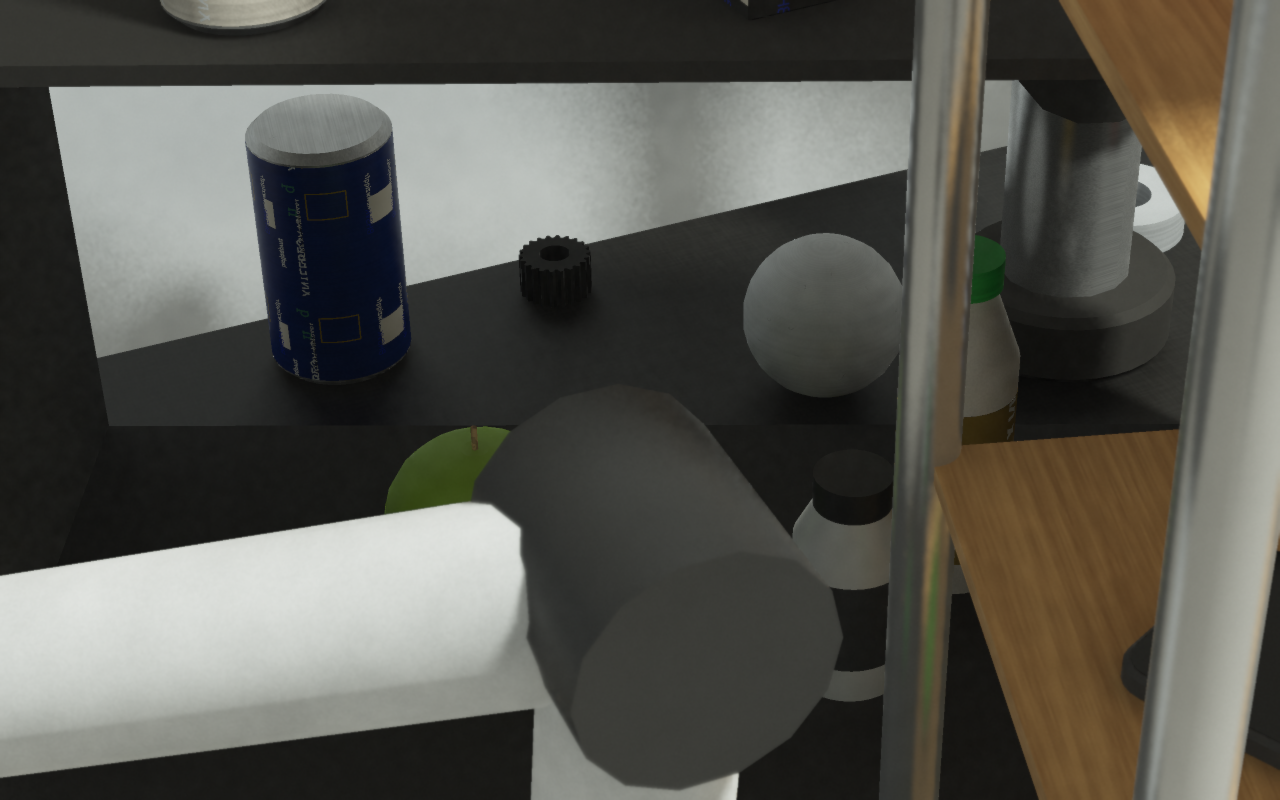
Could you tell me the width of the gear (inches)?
1.3

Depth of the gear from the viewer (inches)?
45.8

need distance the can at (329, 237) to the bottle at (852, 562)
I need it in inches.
12.5

